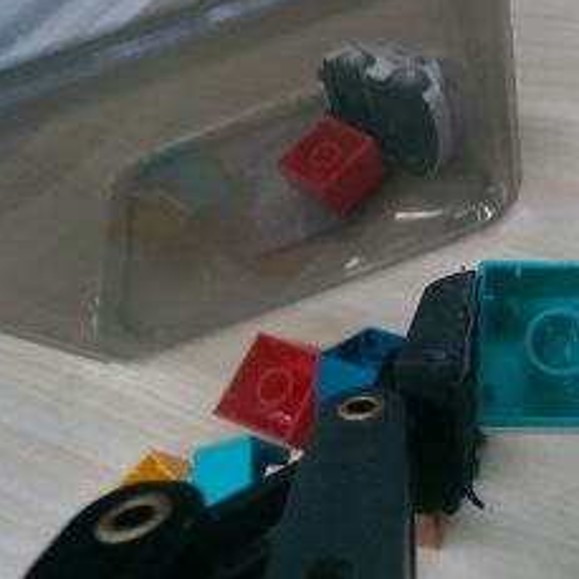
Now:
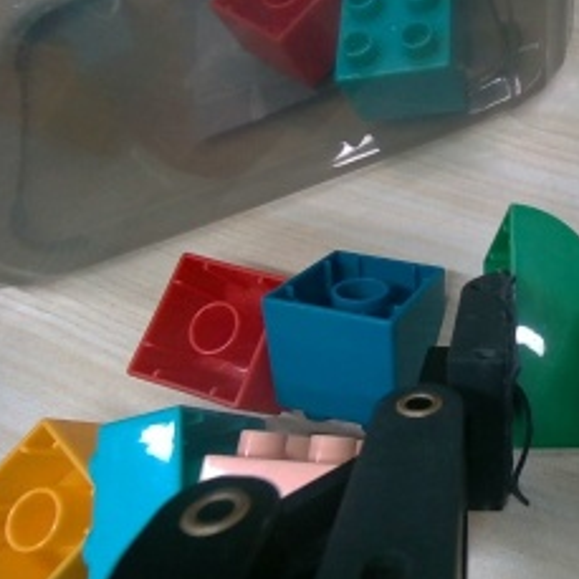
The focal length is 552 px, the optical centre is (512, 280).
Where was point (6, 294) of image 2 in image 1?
[111, 368]
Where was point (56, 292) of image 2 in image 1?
[149, 366]
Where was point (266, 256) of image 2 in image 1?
[307, 338]
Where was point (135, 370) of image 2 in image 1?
[218, 413]
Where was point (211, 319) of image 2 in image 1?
[272, 380]
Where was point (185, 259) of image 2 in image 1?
[259, 336]
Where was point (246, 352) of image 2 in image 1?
[294, 405]
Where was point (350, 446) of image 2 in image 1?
hidden
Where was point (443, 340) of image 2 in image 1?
hidden
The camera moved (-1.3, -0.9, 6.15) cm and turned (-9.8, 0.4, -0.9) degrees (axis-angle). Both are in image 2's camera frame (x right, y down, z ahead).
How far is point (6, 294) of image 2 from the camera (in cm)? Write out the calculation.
In image 1: (111, 368)
Lens distortion: small
Corrected for the turn = (111, 368) rotated by (9.8, -0.4, 0.9) degrees = (109, 267)
Parallax in x = 109 - 6 = 103 px
Pixels from centre = 109 - 512 = -403 px
Depth = (focal length * move right - pixels from centre * move ahead) / parallax = (552 * (-1.3) - (-403) * 6.15) / 103 = (-717.6 - (-2478.45)) / 103 = 1760.85 / 103 = 17.1 cm
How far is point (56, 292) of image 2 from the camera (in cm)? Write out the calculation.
In image 1: (149, 366)
Lens distortion: small
Corrected for the turn = (149, 366) rotated by (9.8, -0.4, 0.9) degrees = (147, 265)
Parallax in x = 147 - 56 = 91 px
Pixels from centre = 147 - 512 = -365 px
Depth = (focal length * move right - pixels from centre * move ahead) / parallax = (552 * (-1.3) - (-365) * 6.15) / 91 = (-717.6 - (-2244.75)) / 91 = 1527.15 / 91 = 16.8 cm
